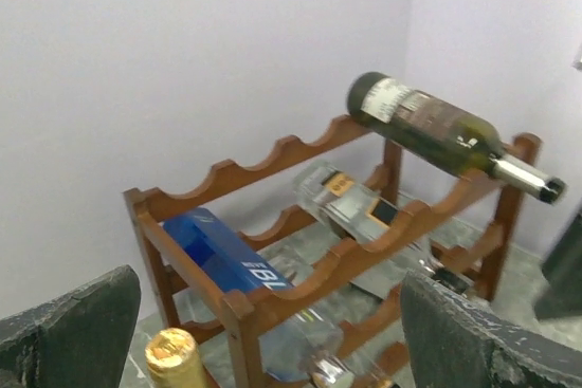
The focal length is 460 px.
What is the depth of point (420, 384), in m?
0.13
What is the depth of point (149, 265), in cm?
52.9
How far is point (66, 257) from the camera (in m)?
0.58
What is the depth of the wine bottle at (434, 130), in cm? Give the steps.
Physical span ≈ 28.6 cm
Edges: (350, 89), (561, 194)
Span in the image = √((561 − 350)² + (194 − 89)²) = 236 px
Depth = focal length × physical span ÷ span in the image = 460 × 28.6 ÷ 236 = 55.7 cm
